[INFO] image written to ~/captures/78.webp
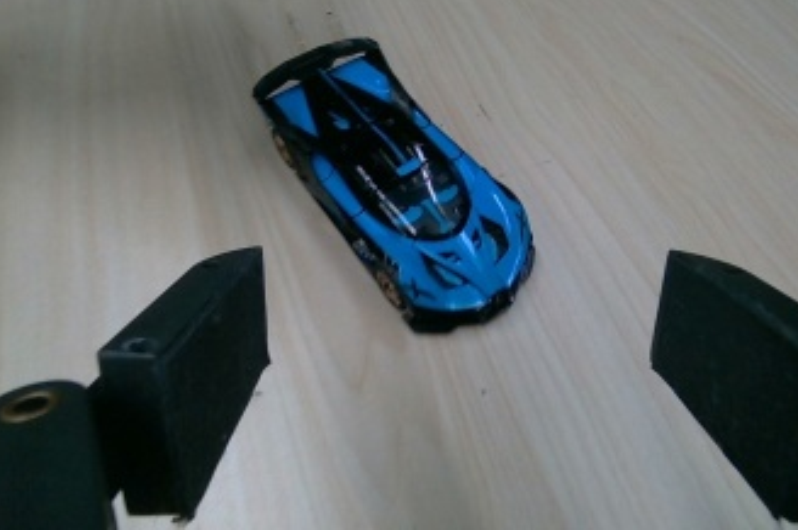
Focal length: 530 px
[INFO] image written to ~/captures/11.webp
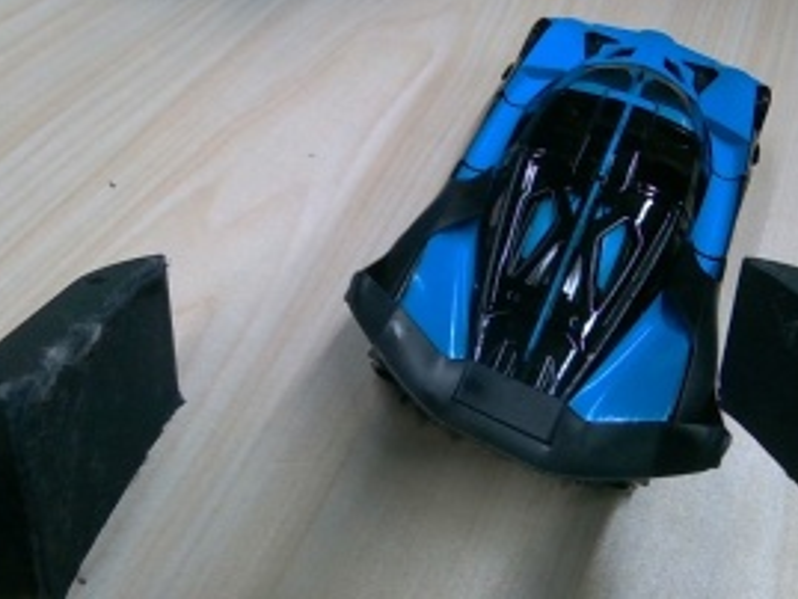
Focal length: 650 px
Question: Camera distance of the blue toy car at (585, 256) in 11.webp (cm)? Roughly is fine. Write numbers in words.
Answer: Thirteen centimetres.

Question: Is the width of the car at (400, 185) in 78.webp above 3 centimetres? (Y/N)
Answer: Y.

